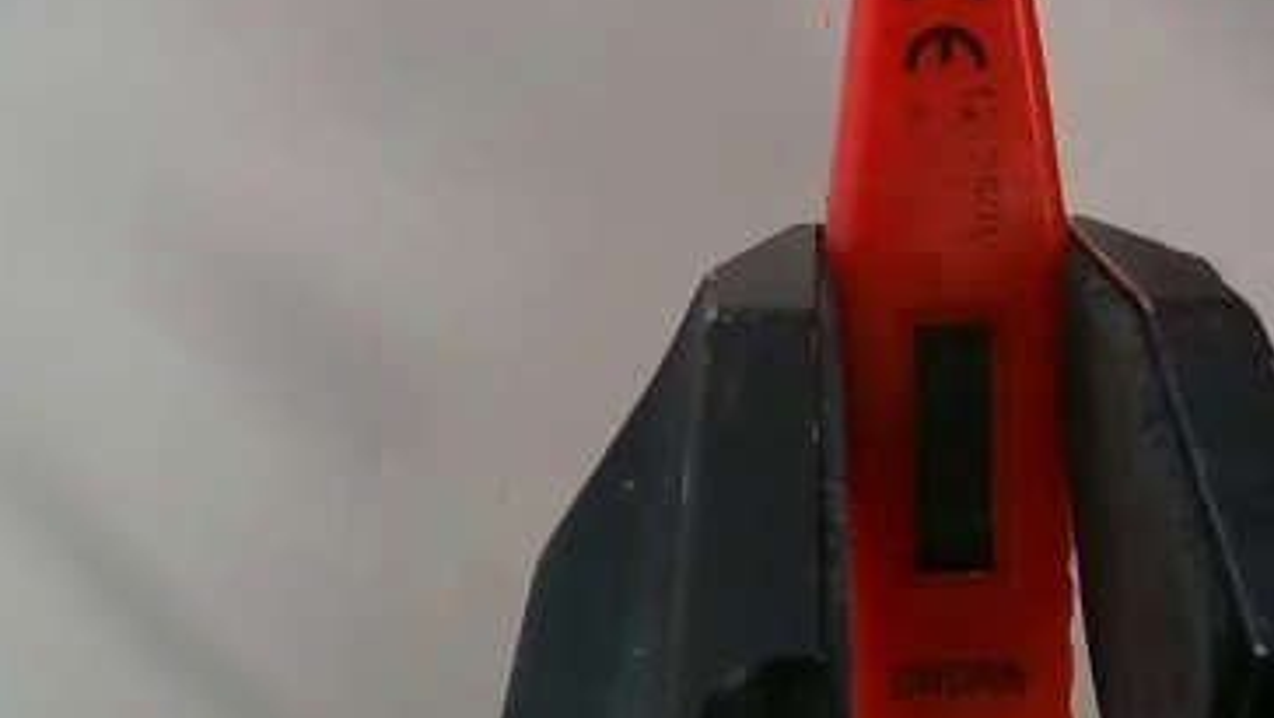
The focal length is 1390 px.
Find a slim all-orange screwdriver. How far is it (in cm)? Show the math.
Position in the image: (936, 106)
Edge pixels: (831, 276), (1059, 272)
Apparent size = sqrt((1059 - 831)^2 + (276 - 272)^2) = 228 px
Physical size: about 1.5 cm
Depth = focal length * physical size / apparent size = 1390 * 1.5 / 228 = 9.1 cm
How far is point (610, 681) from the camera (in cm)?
6.2
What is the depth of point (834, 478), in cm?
6.9
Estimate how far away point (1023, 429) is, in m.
0.090
